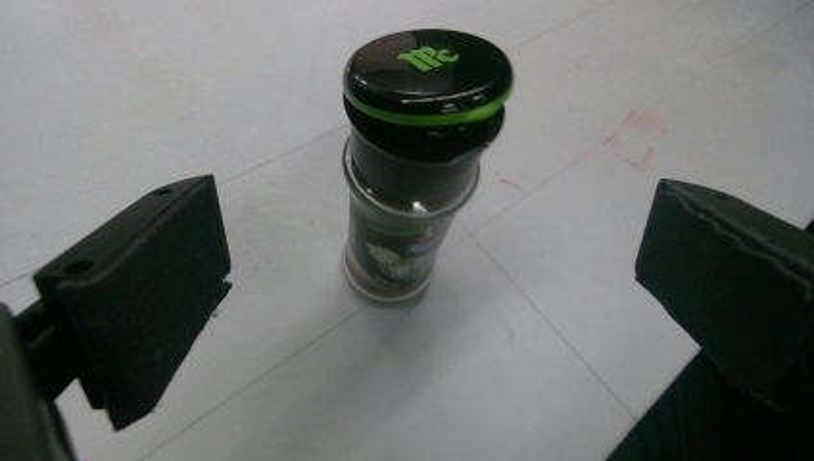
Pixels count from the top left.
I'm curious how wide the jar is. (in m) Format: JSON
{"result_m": 0.040}
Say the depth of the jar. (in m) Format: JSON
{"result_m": 0.101}
